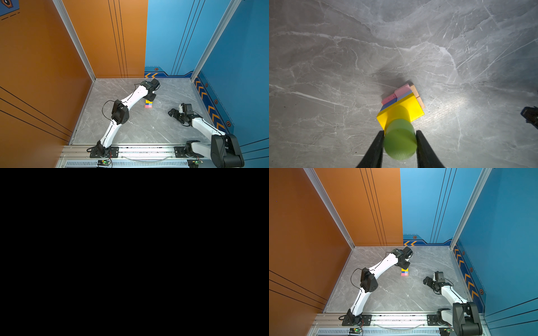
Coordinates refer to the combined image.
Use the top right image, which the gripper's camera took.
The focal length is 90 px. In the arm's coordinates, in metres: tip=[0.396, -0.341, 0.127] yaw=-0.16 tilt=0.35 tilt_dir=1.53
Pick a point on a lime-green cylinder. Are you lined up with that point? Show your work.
Lime-green cylinder: at (400, 143)
Where the gripper would land: (399, 136)
Offset right in the picture ~ 0.002 m
Offset up in the picture ~ 0.002 m
Picture right, in the arm's axes = (cos(yaw), sin(yaw)) = (cos(-0.16), sin(-0.16)) = (0.987, -0.159)
Picture up, in the arm's axes = (-sin(yaw), cos(yaw)) = (0.159, 0.987)
Move = offset right * picture right + offset up * picture up = 0.002 * (0.987, -0.159) + 0.002 * (0.159, 0.987) = (0.002, 0.002) m
Target = tip + move = (0.396, -0.341) + (0.002, 0.002) = (0.398, -0.339) m
Distance to move = sqrt(0.002**2 + 0.002**2) = 0.003 m
Lined up (within 0.02 m)? 0.003 < 0.02, so yes
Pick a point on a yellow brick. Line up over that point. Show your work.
Yellow brick: at (414, 105)
Where the gripper would land: (399, 136)
Offset right in the picture ~ 0.019 m
Offset up in the picture ~ 0.017 m
Picture right, in the arm's axes = (cos(yaw), sin(yaw)) = (cos(-0.16), sin(-0.16)) = (0.987, -0.159)
Picture up, in the arm's axes = (-sin(yaw), cos(yaw)) = (0.159, 0.987)
Move = offset right * picture right + offset up * picture up = 0.019 * (0.987, -0.159) + 0.017 * (0.159, 0.987) = (0.021, 0.014) m
Target = tip + move = (0.396, -0.341) + (0.021, 0.014) = (0.417, -0.327) m
Distance to move = sqrt(0.021**2 + 0.014**2) = 0.025 m
Already lined up (within 0.02 m)? 0.025 >= 0.02, so no
